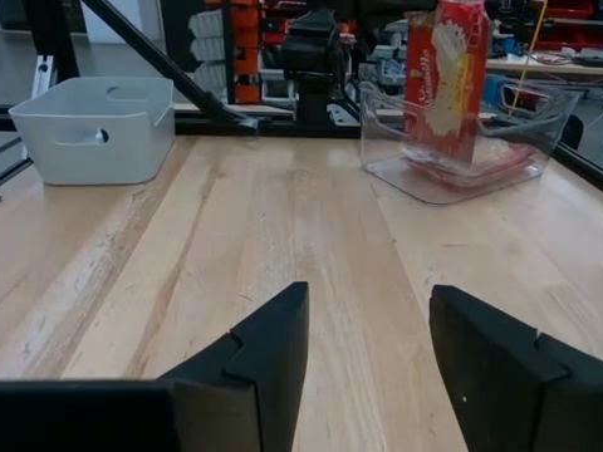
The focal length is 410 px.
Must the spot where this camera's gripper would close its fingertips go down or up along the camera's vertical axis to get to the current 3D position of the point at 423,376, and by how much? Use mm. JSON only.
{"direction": "down", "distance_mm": 75}

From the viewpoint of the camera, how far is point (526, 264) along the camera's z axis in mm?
354

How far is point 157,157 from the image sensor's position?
507 mm

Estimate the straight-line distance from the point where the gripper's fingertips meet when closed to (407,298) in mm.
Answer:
218

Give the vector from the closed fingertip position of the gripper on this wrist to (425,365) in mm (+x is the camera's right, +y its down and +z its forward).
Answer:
(62, 71, 147)

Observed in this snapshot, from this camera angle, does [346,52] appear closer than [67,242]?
No

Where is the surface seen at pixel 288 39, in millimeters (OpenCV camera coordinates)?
(-18, -269, 588)

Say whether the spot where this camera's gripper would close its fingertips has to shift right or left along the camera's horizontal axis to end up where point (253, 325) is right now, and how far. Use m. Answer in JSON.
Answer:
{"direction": "left", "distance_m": 0.027}

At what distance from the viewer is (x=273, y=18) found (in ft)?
7.755

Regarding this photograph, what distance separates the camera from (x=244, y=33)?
8.181ft

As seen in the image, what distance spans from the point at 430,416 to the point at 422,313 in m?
0.087

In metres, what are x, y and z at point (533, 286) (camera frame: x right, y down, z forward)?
(0.194, 0.051, 0.325)

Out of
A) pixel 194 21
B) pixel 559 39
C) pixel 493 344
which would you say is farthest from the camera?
pixel 559 39

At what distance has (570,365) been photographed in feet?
0.194

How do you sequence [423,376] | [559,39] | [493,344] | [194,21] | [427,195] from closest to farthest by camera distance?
[493,344] < [423,376] < [427,195] < [194,21] < [559,39]

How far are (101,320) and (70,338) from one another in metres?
0.021

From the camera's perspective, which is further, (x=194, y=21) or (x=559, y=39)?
(x=559, y=39)

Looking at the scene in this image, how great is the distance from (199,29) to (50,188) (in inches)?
94.22

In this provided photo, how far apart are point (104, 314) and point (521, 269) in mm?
339

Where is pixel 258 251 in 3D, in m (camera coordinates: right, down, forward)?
(-0.038, 0.023, 0.368)

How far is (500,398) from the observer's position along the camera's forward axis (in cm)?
6.8

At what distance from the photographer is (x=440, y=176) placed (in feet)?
1.525

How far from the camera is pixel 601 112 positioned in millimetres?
3703

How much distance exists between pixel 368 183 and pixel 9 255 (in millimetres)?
367

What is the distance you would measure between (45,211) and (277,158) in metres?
0.277

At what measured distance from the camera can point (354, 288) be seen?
0.323 meters

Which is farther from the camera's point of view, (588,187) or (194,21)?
(194,21)
